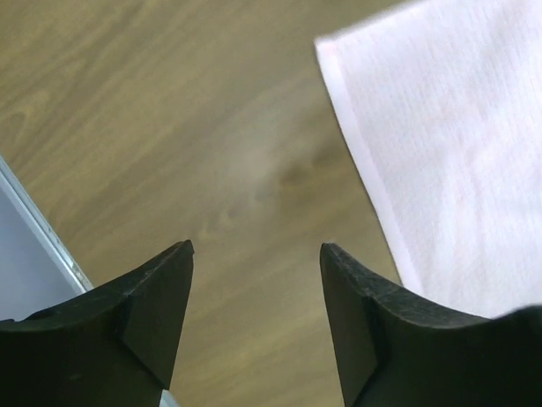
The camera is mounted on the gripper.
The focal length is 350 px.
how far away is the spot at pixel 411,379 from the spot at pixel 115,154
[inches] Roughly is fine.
11 in
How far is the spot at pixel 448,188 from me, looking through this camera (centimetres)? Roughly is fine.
24 cm
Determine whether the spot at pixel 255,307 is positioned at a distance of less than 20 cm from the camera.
Nope
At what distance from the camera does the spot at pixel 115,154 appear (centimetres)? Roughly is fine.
28 cm
